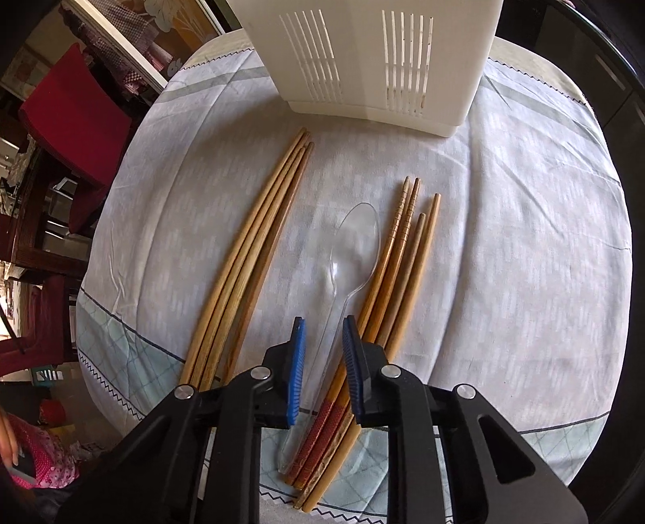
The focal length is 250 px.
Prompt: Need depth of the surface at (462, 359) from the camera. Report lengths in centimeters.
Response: roughly 12.0 centimeters

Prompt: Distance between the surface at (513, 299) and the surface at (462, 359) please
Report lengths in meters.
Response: roughly 0.050 meters

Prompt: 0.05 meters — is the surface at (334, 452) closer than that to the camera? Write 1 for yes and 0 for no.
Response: 0

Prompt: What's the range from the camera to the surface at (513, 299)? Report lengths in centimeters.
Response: roughly 11.8 centimeters

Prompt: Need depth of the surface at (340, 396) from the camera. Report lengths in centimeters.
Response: roughly 12.9 centimeters

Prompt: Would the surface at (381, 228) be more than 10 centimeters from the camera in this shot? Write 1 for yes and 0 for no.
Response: 1

